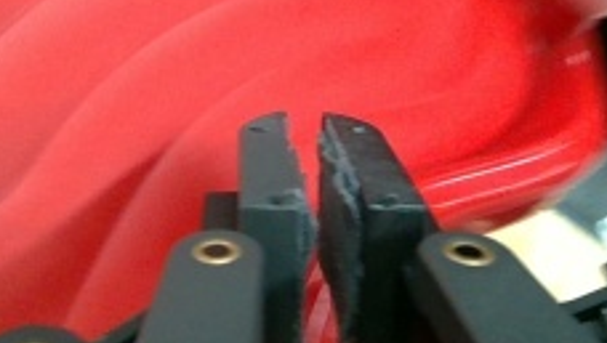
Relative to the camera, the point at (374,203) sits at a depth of 82 mm.
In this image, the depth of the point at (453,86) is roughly 171 mm.
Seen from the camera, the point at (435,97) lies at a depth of 167 mm.
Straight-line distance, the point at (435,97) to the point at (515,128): 28 mm.
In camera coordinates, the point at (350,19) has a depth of 158 mm.
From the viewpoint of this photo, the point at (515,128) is 176 mm away.
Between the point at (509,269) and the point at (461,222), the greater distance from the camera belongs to the point at (461,222).
